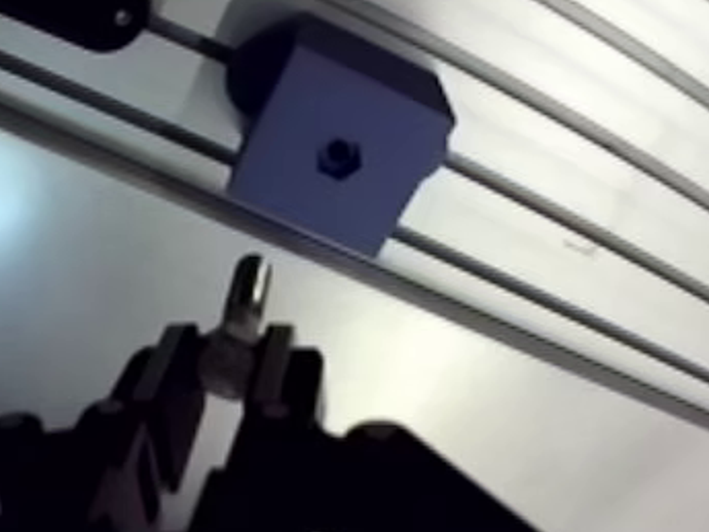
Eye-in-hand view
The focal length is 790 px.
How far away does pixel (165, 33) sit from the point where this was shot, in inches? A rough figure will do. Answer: About 15 inches.
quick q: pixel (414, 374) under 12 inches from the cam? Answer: Nope
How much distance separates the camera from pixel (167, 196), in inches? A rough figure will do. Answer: Roughly 16 inches.
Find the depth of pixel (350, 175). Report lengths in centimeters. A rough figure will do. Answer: Close to 34 centimeters.
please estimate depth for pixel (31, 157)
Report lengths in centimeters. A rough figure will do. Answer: That's 39 centimeters.
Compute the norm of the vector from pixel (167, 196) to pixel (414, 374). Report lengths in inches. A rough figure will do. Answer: It's about 7 inches.
